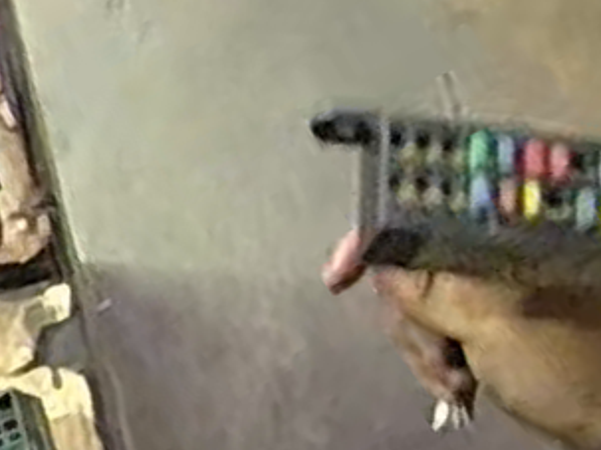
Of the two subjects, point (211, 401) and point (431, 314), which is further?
point (211, 401)

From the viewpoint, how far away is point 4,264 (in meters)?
0.59

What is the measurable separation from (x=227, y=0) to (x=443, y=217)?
1.17 m

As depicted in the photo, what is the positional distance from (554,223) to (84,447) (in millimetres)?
248

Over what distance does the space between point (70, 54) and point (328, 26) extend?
29.0 centimetres

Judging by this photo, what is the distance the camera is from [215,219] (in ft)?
5.01

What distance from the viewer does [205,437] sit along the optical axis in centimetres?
139.2

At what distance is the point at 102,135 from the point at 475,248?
1151 millimetres

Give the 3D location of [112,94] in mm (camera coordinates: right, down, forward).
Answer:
(-212, -148, 1542)

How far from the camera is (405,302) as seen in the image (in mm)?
491

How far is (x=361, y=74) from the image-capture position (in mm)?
1532

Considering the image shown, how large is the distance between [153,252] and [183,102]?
0.582 ft

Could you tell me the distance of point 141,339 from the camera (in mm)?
1405

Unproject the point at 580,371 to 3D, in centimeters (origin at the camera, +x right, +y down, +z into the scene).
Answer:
(9.3, 4.9, 47.3)

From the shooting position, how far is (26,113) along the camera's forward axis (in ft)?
1.99

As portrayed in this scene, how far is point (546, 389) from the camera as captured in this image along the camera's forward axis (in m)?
0.48

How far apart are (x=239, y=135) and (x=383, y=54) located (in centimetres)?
18.4

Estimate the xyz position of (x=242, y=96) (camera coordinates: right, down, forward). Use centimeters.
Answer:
(-6.5, -14.5, 155.4)

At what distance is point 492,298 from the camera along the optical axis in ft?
1.52
